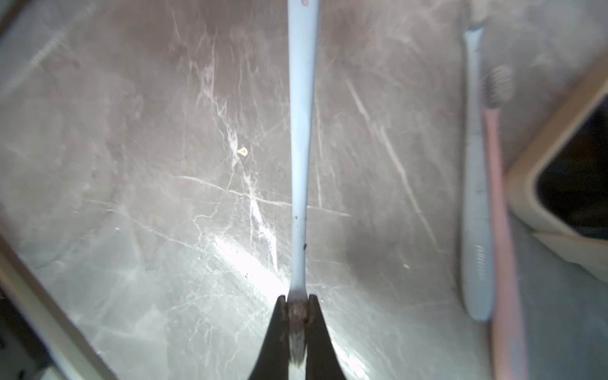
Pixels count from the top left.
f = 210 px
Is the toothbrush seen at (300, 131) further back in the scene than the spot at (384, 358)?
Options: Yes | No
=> No
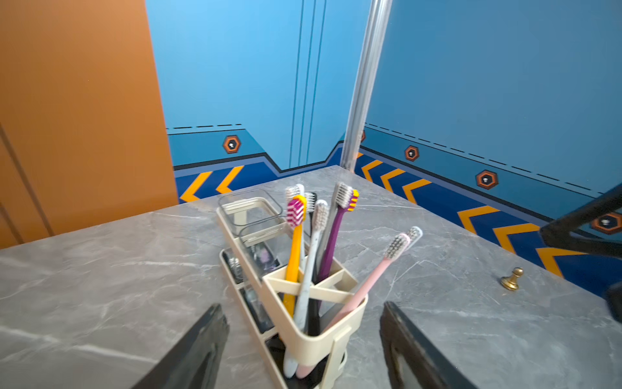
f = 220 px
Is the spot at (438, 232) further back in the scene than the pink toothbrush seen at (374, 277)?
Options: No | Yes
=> Yes
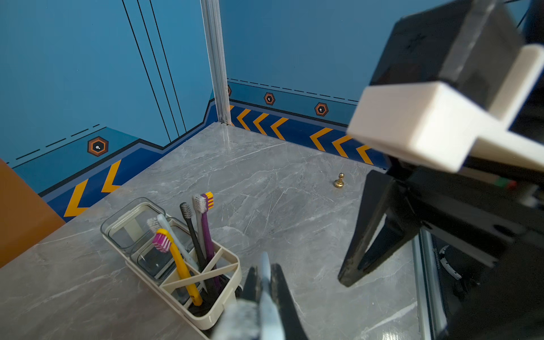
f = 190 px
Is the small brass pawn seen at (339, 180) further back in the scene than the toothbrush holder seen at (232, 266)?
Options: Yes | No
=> Yes
